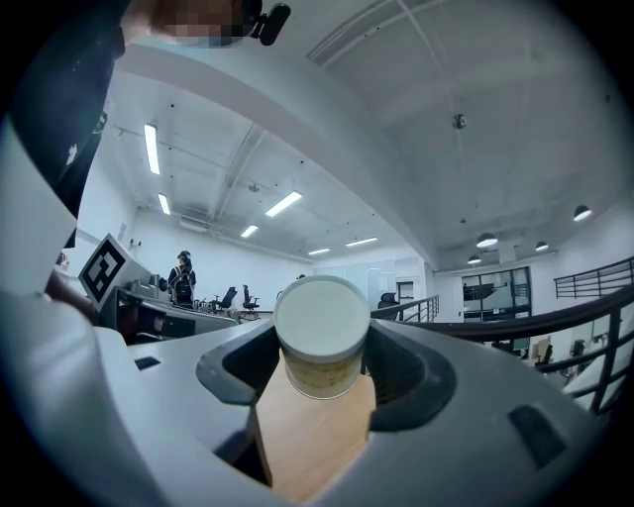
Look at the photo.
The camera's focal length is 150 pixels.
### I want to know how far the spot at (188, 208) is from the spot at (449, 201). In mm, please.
Approx. 8182 mm.

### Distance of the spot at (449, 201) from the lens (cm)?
Approx. 323.3 cm.

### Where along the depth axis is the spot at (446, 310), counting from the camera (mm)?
Approx. 5237 mm.

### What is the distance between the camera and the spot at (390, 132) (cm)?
Approx. 188.6 cm.

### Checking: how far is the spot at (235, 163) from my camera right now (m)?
Approx. 2.669 m.

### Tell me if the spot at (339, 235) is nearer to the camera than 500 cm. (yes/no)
No.

